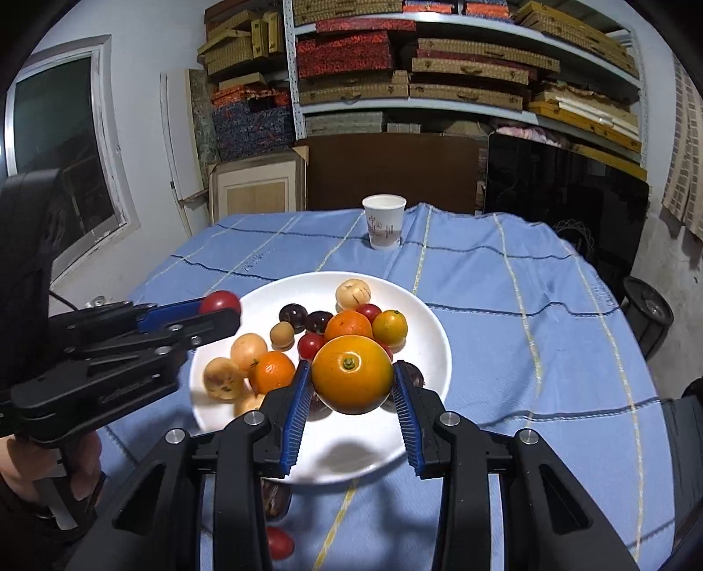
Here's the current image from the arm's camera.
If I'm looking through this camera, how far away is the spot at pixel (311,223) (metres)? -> 0.581 metres
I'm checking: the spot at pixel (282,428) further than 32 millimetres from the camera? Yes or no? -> yes
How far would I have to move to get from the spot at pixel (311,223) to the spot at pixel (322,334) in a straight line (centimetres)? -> 37.6 centimetres
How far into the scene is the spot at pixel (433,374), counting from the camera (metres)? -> 0.230 metres
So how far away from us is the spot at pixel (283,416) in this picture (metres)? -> 0.081 metres
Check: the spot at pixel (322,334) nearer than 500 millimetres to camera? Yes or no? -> yes
